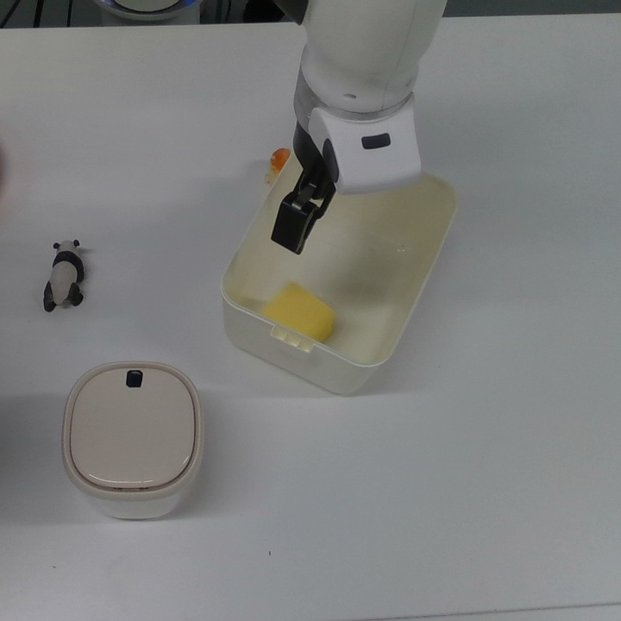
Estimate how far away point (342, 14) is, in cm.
49.2
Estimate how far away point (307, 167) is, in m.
0.658
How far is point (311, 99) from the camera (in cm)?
57.8
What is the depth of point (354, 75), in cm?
53.3
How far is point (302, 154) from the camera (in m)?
0.653
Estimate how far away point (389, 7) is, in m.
0.474
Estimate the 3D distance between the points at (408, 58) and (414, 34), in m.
0.022
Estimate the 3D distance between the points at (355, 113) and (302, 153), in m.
0.095
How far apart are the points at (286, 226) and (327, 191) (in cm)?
4.9
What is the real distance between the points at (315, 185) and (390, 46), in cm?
18.4
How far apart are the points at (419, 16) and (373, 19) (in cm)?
2.9
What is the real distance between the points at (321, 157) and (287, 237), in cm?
9.5
